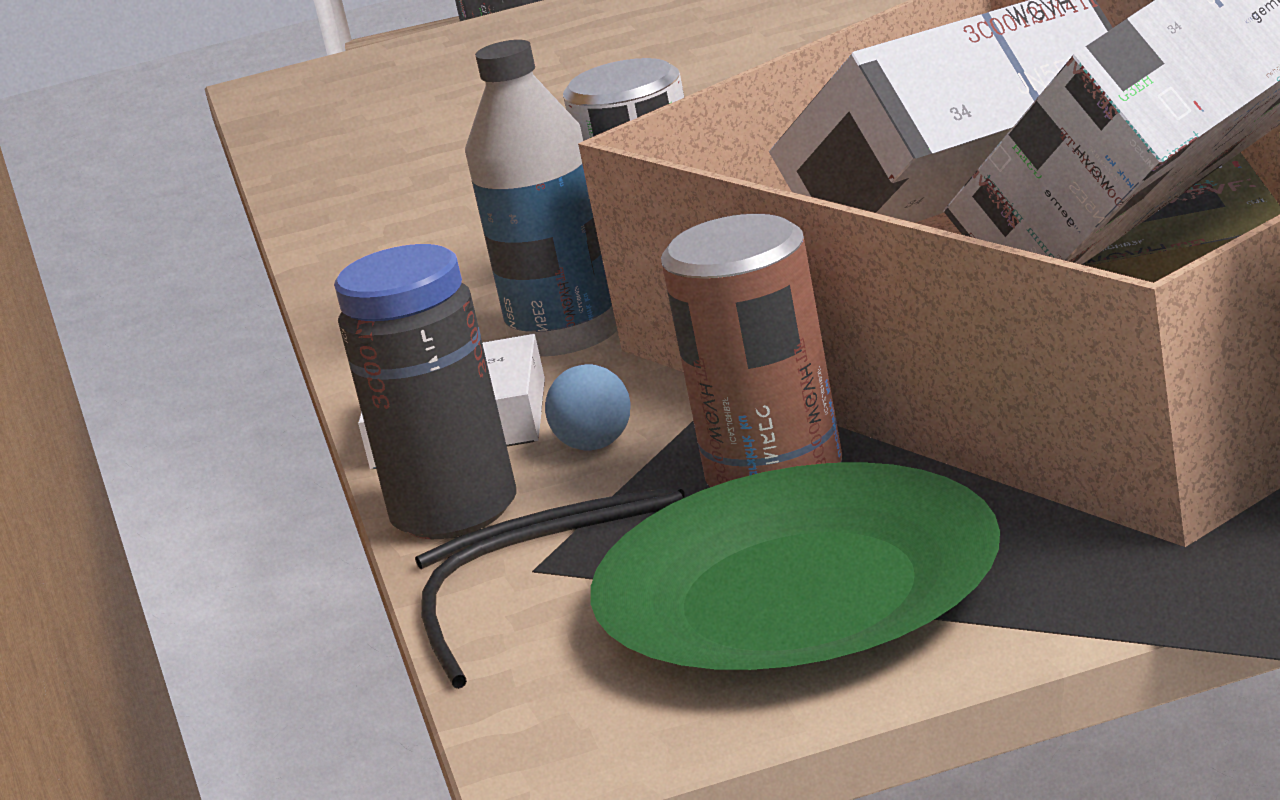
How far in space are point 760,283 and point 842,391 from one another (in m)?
0.11

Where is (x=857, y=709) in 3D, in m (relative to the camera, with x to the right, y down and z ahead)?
(0.087, 0.124, 1.047)

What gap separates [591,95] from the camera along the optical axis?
1.44 meters

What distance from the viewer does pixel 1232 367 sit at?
1.10 metres

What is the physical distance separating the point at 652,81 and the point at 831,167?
0.14m

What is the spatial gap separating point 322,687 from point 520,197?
1.70m

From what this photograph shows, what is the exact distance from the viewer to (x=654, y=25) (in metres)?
1.97

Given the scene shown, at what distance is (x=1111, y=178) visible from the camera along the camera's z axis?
1.11 metres

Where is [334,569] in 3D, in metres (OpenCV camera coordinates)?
(-0.381, 0.212, 3.274)

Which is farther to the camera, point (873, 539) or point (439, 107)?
point (439, 107)

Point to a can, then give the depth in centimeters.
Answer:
(750, 346), 118.6 centimeters

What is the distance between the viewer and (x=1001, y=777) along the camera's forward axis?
8.473 feet

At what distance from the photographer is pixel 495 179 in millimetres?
1394

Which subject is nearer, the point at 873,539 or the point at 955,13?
the point at 873,539

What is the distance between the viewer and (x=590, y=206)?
141.7cm

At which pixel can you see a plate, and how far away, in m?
[794, 566], 1.154 m

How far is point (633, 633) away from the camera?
43.40 inches

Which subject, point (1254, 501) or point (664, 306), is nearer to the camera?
point (1254, 501)

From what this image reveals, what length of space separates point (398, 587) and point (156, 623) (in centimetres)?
208.0
